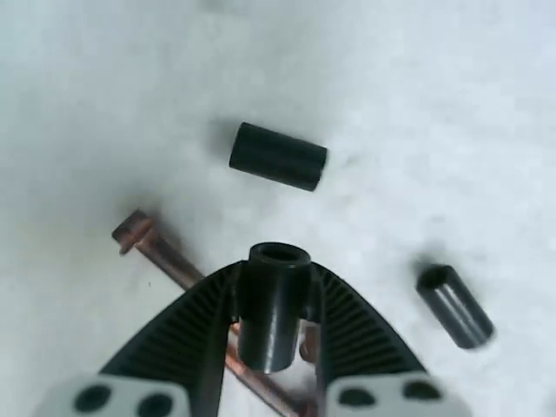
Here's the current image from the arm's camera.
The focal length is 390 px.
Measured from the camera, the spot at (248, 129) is 14.0 cm away.
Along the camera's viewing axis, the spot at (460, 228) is 16.3 cm out.
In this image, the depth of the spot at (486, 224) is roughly 16.2 cm.
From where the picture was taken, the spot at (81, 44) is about 14.4 cm away.
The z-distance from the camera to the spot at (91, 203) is 16.0 cm.
